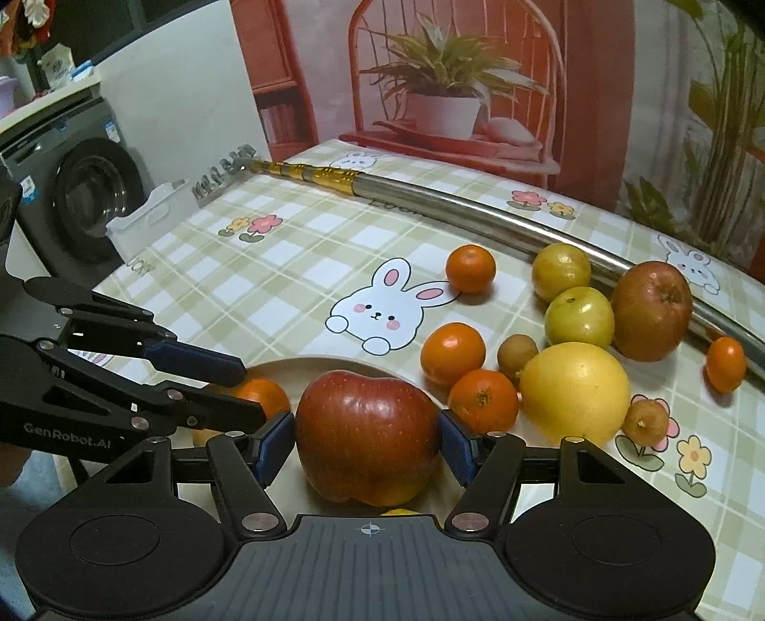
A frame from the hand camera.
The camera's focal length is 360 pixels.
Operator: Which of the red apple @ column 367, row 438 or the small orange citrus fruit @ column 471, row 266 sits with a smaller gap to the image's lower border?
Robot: The red apple
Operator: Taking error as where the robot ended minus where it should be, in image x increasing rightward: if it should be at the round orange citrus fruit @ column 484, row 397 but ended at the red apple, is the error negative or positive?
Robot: Negative
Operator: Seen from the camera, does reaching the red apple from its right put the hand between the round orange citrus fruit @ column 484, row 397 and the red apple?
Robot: Yes
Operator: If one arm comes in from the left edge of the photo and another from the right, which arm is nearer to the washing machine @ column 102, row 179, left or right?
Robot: Left
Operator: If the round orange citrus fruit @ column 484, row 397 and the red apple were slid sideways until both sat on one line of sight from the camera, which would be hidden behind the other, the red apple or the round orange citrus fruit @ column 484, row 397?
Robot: The round orange citrus fruit
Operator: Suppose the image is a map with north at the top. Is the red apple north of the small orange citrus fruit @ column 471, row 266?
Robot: No
